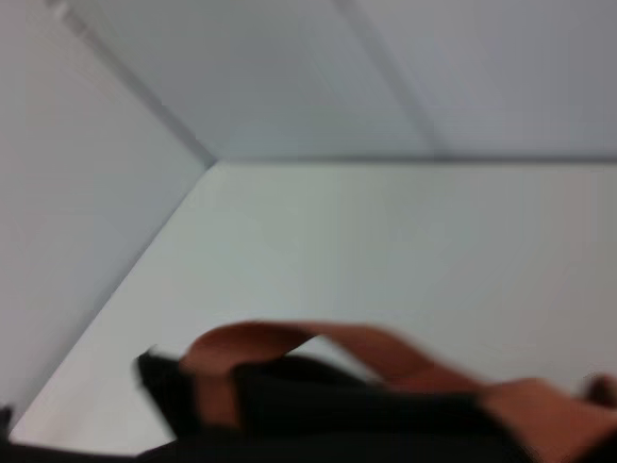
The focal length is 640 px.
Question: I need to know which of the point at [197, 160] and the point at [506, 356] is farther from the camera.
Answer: The point at [197, 160]

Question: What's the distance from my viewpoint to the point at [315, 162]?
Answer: 721 millimetres

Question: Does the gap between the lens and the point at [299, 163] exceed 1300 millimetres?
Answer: No

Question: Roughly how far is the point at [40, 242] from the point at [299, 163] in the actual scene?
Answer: 327 millimetres

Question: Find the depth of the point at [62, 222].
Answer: 792 millimetres

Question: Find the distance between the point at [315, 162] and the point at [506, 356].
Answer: 365 millimetres

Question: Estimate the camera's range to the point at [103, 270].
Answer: 833 millimetres

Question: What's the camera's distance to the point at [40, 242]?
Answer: 779 millimetres

